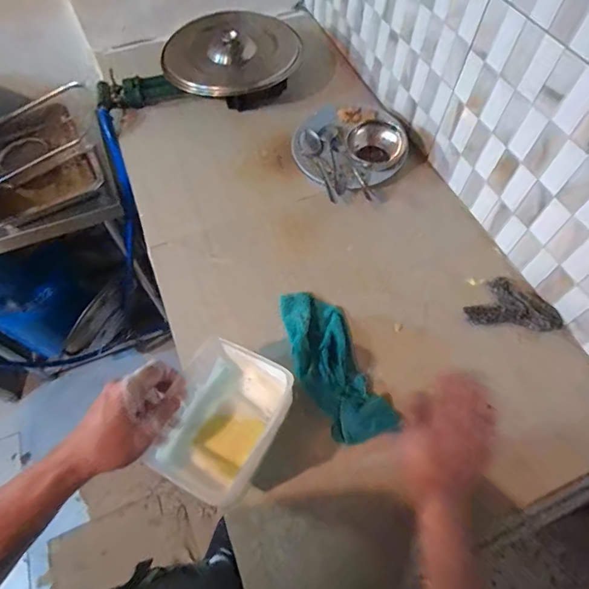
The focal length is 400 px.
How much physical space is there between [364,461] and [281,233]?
0.42 m

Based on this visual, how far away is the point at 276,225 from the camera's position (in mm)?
764

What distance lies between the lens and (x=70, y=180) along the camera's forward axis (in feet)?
3.32

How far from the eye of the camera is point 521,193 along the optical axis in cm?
63.2

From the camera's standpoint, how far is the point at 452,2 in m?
0.64

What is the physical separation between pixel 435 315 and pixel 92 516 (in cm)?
129.5

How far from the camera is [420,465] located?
52.5cm

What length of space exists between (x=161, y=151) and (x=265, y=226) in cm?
28.2

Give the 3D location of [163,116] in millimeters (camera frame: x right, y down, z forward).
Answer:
(-289, -393, 876)

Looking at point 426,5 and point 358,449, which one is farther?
point 426,5

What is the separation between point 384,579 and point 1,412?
1.59 m

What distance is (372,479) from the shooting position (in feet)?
1.73

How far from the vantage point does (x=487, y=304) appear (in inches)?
25.55

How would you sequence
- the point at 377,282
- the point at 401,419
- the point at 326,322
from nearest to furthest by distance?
the point at 401,419, the point at 326,322, the point at 377,282

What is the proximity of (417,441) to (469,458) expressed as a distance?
0.07 m

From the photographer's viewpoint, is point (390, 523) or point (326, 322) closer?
point (390, 523)

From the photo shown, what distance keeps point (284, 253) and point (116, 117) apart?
520 millimetres

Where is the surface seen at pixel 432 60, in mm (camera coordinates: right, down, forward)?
(251, -425, 722)

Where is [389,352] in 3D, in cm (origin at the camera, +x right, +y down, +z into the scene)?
(14.8, 9.0, 62.2)

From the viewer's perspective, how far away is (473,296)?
661mm

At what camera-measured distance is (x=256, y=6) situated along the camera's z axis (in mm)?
1119

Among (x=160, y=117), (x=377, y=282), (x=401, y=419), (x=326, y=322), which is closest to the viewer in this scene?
(x=401, y=419)
